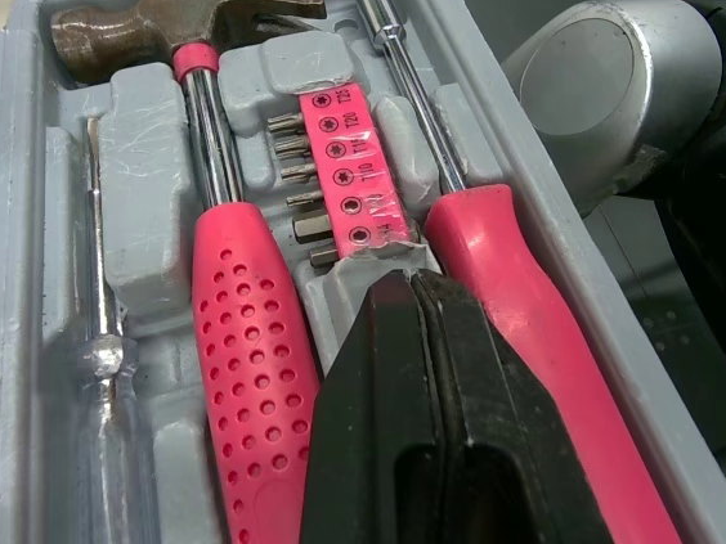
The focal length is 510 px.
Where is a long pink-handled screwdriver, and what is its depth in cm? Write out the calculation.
Pixel: (469, 221)
Opposite edges: (457, 278), (525, 245)
Apparent span = sqrt((525 - 457)^2 + (278 - 245)^2) = 76 px
Real span: about 1.5 cm
Depth = focal length * real span / apparent span = 510 * 1.5 / 76 = 10.1 cm
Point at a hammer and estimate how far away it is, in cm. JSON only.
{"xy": [218, 208], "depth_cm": 10.4}
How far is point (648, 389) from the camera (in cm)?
9.1
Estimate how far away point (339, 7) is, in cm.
14.4
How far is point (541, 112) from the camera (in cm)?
25.0
